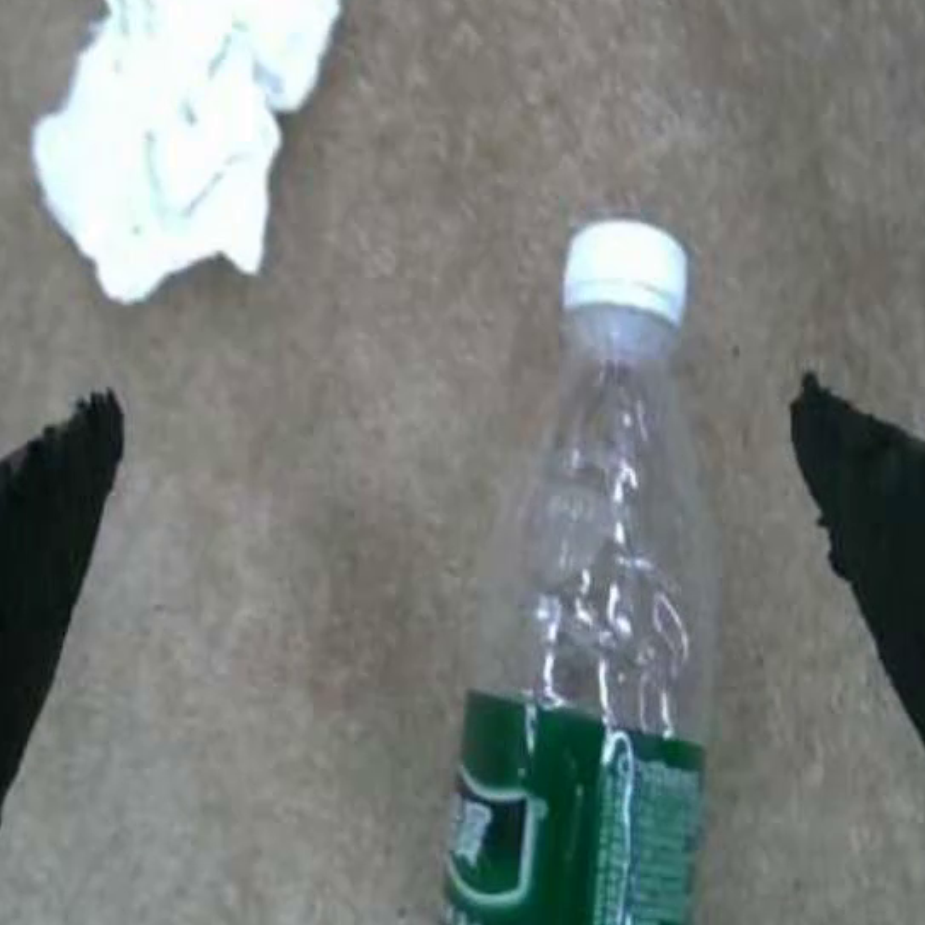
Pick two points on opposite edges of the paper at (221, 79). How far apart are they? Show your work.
Physical size ≈ 8.3 cm
Endpoints: (69, 77), (316, 81)
Size in pixels = √((316 − 69)² + (81 − 77)²) = 247 px
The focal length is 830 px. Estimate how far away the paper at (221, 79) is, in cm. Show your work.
Depth = focal length × physical size ÷ size in pixels = 830 × 8.3 ÷ 247 = 27.9 cm
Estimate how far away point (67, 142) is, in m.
0.270
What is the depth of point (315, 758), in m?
0.243
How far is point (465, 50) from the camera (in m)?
0.263
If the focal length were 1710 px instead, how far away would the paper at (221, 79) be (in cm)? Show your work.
Depth = focal length × physical size ÷ size in pixels = 1710 × 8.3 ÷ 247 = 57.5 cm
